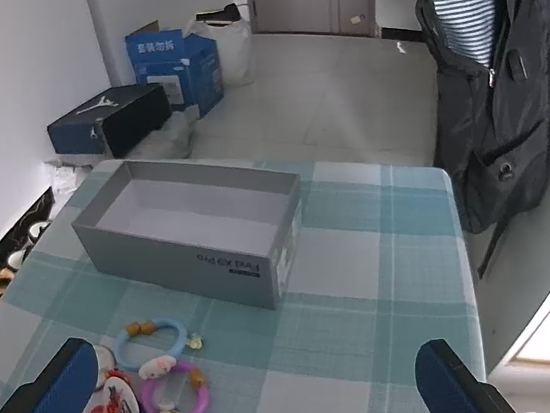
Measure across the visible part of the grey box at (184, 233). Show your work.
Real size: about 11.6 cm
Endpoints: (174, 289), (198, 164)
Size in the image = sqrt((198 - 174)^2 + (289 - 164)^2) = 127 px
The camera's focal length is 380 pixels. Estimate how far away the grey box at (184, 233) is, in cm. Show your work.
Depth = focal length * real size / size in the image = 380 * 11.6 / 127 = 34.7 cm
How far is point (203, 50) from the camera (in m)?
1.377
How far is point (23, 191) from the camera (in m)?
1.023
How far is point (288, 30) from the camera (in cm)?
234.3
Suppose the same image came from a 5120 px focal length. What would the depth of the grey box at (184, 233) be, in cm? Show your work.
Depth = focal length * real size / size in the image = 5120 * 11.6 / 127 = 467.7 cm
